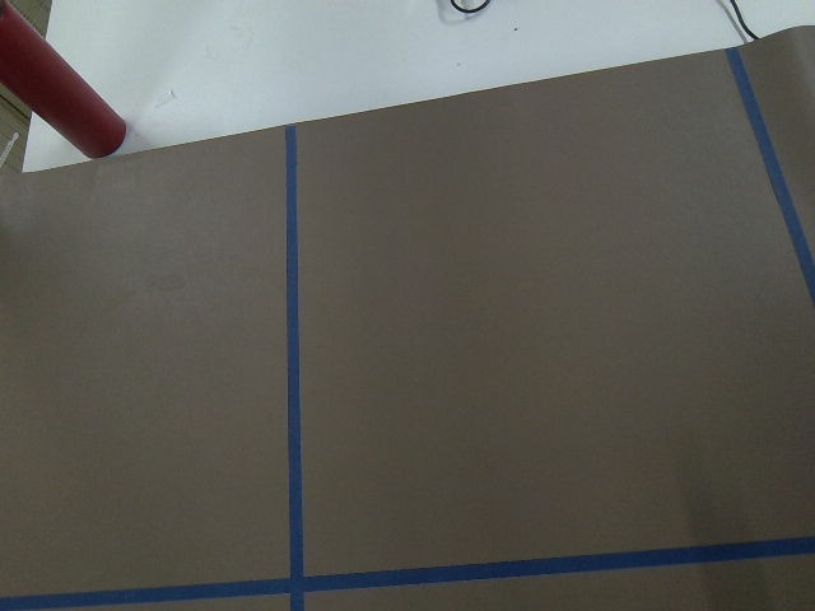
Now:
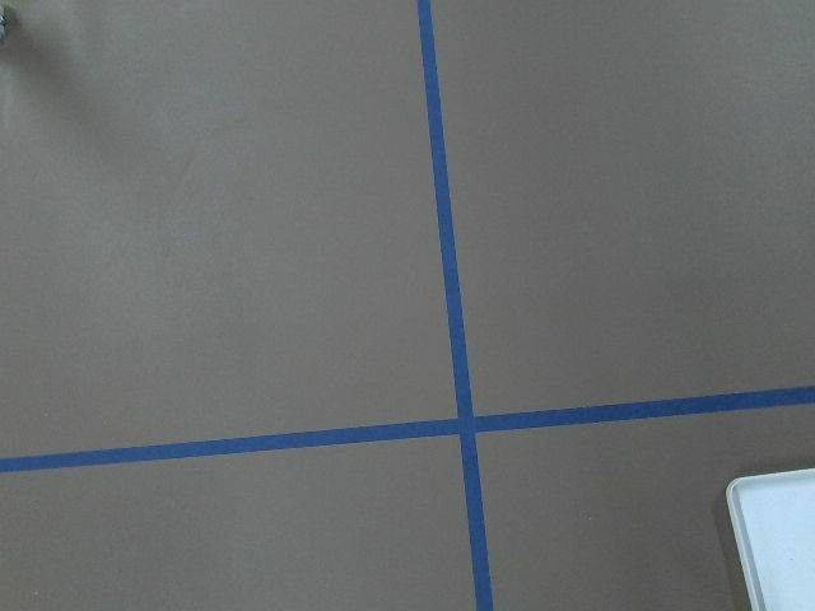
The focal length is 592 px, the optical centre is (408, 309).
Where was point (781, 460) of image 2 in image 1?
out of view
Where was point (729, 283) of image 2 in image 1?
[524, 457]
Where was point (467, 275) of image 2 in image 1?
[308, 443]
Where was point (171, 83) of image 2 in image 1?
[76, 258]
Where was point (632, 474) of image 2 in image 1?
out of view
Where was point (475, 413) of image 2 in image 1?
[305, 573]
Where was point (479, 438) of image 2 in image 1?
[307, 598]
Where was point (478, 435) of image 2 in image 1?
[306, 595]
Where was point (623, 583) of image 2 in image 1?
out of view
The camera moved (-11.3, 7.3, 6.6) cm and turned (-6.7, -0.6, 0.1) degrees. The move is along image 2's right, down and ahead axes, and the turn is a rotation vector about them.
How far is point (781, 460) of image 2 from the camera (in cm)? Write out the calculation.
Match in image 1: out of view, so can't triangulate
Depth ≈ 34.6 cm
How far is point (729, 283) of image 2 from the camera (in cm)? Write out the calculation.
Match in image 1: (524, 457)
Lens distortion: small
With the camera's turn undone = (524, 457) rotated by (6.7, 0.6, -0.1) degrees = (528, 385)
Parallax in x = 528 - 729 = -201 px
Pixels from centre = 528 - 408 = 120 px
Depth = (focal length * move right - pixels from centre * move ahead) / parallax = (592 * (-11.3) - 120 * 6.6) / (-201) = (-6689.6 - 792) / (-201) = -7481.6 / (-201) = 37.2 cm
